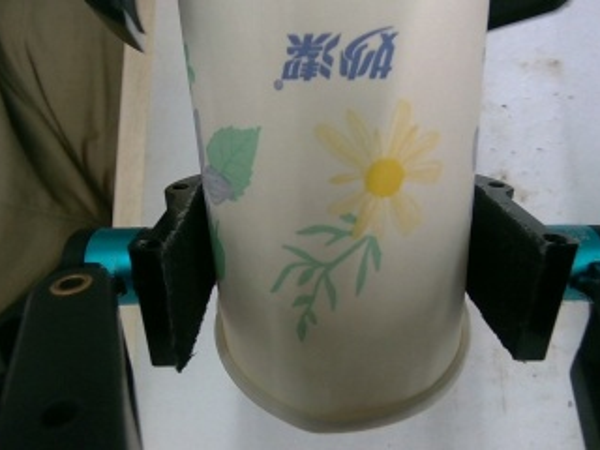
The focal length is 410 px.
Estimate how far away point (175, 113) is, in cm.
19.2
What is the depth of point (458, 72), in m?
0.072
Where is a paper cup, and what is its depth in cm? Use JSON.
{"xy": [336, 83], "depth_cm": 6.6}
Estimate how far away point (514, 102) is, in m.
0.211
